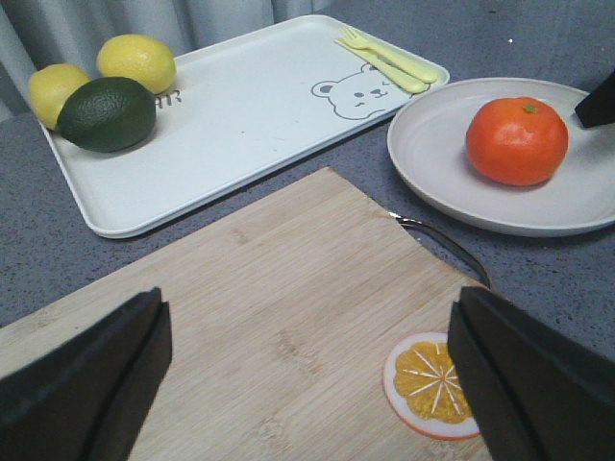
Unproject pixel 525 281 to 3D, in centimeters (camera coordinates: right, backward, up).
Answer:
(14.0, -30.8, -4.6)

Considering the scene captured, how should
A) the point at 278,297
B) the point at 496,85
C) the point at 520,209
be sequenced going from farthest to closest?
1. the point at 496,85
2. the point at 520,209
3. the point at 278,297

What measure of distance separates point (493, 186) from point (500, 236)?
0.178ft

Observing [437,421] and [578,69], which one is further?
[578,69]

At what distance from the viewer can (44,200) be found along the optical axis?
406mm

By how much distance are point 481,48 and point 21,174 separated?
0.506 meters

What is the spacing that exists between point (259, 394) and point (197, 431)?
0.035m

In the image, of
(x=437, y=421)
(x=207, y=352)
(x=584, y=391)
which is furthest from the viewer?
(x=207, y=352)

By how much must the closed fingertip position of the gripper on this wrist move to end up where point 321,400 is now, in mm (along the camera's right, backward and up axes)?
(7, -128, -65)

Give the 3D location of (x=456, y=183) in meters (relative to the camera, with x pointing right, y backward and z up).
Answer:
(0.119, -0.381, 0.022)

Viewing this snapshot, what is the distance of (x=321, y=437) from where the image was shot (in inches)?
9.10

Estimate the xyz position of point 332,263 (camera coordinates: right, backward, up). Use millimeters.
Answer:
(16, -311, -35)

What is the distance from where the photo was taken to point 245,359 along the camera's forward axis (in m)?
0.265

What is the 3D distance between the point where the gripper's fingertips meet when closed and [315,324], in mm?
165

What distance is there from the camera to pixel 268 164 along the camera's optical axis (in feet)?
1.302

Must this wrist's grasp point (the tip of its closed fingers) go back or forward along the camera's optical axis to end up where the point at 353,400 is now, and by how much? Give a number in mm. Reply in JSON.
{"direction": "forward", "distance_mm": 127}

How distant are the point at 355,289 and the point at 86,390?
0.228m

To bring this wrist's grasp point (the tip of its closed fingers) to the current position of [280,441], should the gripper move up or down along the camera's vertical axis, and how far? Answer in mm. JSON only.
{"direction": "down", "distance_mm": 78}

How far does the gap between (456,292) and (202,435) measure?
0.179m

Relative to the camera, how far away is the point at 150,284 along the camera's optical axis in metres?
0.309

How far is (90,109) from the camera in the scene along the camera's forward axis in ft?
1.329

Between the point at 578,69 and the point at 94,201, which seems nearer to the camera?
the point at 94,201

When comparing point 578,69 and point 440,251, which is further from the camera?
point 578,69

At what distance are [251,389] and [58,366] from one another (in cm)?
18.7

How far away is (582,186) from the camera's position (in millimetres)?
370

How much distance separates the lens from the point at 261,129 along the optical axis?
0.459m

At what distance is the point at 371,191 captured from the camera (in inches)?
15.15
